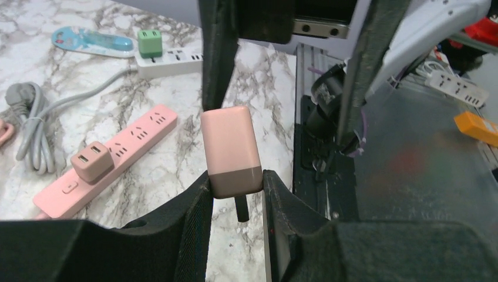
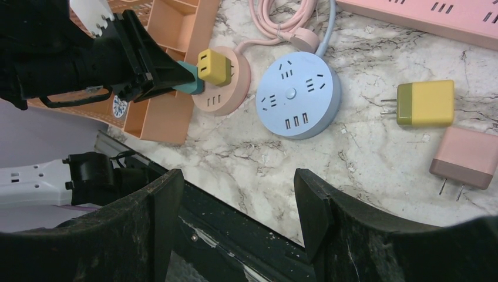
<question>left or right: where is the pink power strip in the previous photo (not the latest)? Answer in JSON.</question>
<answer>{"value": "left"}</answer>
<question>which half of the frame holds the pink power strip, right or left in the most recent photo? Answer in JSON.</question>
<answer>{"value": "right"}</answer>
